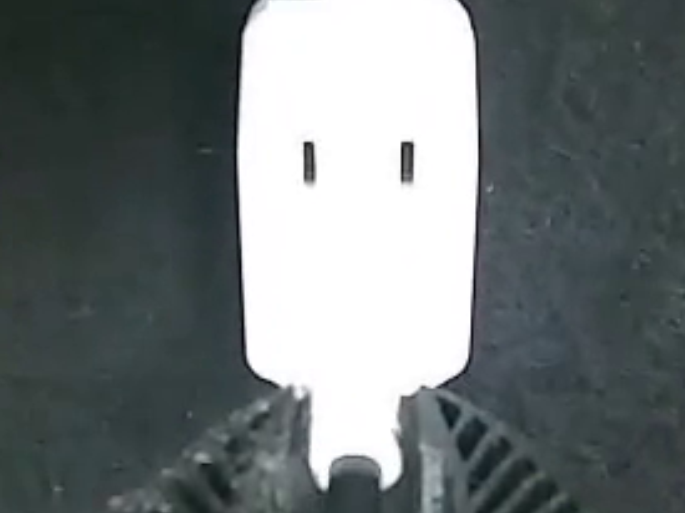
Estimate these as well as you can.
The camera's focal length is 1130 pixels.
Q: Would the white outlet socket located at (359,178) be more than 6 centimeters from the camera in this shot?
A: Yes.
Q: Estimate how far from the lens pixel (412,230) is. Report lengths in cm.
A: 13.5 centimeters.
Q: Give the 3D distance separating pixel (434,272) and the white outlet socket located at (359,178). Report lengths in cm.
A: 1.5 centimeters.
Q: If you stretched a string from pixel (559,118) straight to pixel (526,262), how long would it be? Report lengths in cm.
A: 2.2 centimeters.
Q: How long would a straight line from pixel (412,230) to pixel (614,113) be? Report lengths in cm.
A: 3.8 centimeters.
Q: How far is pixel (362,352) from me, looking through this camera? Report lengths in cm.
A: 13.7 centimeters.
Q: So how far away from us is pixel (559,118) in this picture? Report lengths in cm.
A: 15.4 centimeters.
